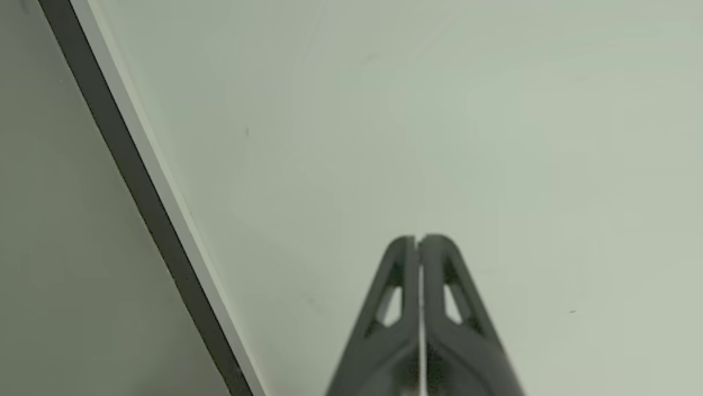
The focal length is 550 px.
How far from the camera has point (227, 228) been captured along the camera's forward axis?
2.613 ft

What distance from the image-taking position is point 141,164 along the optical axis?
767 mm

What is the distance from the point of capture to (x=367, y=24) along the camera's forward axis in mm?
614

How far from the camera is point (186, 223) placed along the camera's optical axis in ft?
2.612

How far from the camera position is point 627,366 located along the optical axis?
0.786 metres

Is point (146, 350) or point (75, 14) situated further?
point (146, 350)

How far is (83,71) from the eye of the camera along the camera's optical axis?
2.334 ft

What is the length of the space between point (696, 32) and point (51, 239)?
751 mm

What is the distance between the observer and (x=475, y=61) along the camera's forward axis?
0.610 metres

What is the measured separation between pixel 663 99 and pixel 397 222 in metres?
0.354

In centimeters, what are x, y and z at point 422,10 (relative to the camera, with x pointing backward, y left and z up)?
(-59.4, -7.8, 20.3)

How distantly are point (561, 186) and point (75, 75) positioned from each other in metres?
0.620

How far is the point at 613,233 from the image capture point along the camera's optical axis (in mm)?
681

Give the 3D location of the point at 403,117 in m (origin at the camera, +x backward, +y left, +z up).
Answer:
(-0.660, -0.064, 0.096)

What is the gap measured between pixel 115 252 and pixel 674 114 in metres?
0.720

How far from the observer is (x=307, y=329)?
2.846 feet

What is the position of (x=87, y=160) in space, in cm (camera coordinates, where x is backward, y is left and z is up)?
(-72.3, 33.0, 4.7)

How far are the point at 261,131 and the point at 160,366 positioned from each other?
0.383 meters

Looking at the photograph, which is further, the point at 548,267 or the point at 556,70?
the point at 548,267

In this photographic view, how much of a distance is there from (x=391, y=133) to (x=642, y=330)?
46.4 centimetres

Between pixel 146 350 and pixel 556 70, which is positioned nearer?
pixel 556 70
